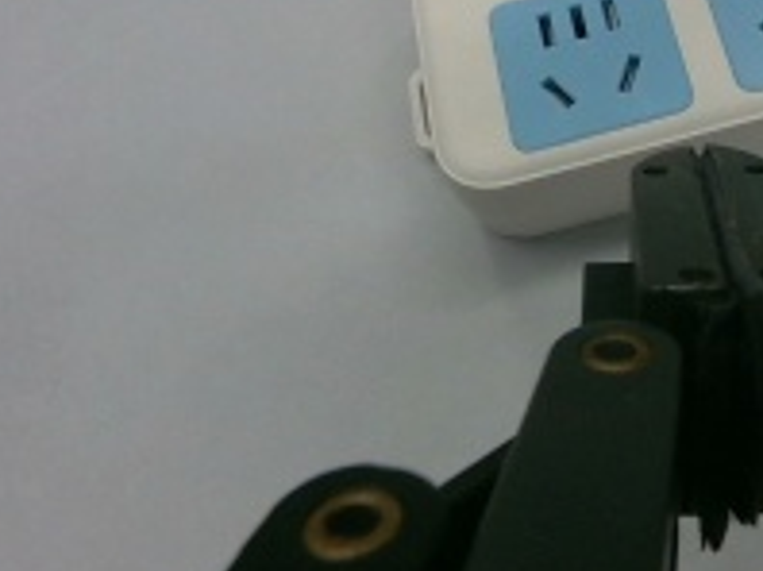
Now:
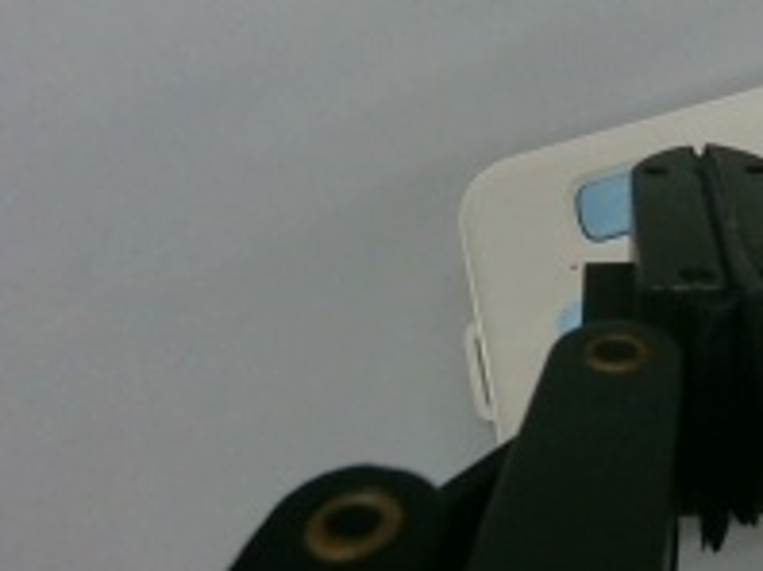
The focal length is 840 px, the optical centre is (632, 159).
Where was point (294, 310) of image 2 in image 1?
[254, 78]
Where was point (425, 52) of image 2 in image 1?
out of view
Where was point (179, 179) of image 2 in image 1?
out of view
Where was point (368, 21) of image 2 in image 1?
out of view
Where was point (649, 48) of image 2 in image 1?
out of view
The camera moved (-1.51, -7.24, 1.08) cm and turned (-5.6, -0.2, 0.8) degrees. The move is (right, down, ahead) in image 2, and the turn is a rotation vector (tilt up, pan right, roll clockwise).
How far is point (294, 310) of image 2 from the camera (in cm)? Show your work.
Match in image 1: (254, 78)
Lens distortion: small
Without the rotation = (254, 78) rotated by (5.6, 0.2, -0.8) degrees = (251, 0)
Disparity in y = 0 - 310 = -310 px
Pixels from centre = 0 - 159 = -159 px
Depth = (focal length * move down - pixels from centre * move ahead) / disparity = (840 * (-7.24) - (-159) * 1.08) / (-310) = (-6081.6 - (-171.72)) / (-310) = -5909.88 / (-310) = 19.1 cm
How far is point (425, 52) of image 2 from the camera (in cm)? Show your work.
Match in image 1: out of view, so can't triangulate
Estimated depth ~ 20.9 cm
